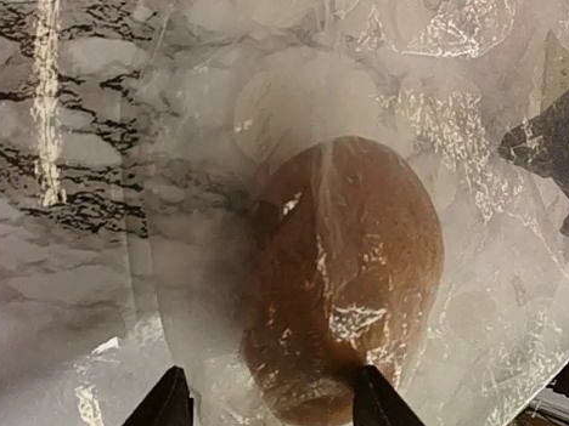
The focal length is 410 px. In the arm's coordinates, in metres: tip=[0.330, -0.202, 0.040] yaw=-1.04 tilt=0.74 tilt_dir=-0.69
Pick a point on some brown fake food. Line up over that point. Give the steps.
Brown fake food: at (347, 276)
Going straight down, the gripper lands at: (272, 386)
Error right in the image ≈ 0.018 m
Error up in the image ≈ 0.027 m
Image right, in the arm's axes = (cos(yaw), sin(yaw)) = (cos(-1.04), sin(-1.04)) = (0.506, -0.862)
Image up, in the arm's axes = (-sin(yaw), cos(yaw)) = (0.862, 0.506)
Move = error right * image right + error up * image up = 0.018 * (0.506, -0.862) + 0.027 * (0.862, 0.506) = (0.032, -0.002) m
Goal = tip + move = (0.330, -0.202) + (0.032, -0.002) = (0.362, -0.204) m
Distance to move = sqrt(0.032^2 + (-0.002)^2) = 0.032 m
Already lined up (within 0.02 m)? 0.032 >= 0.02, so no
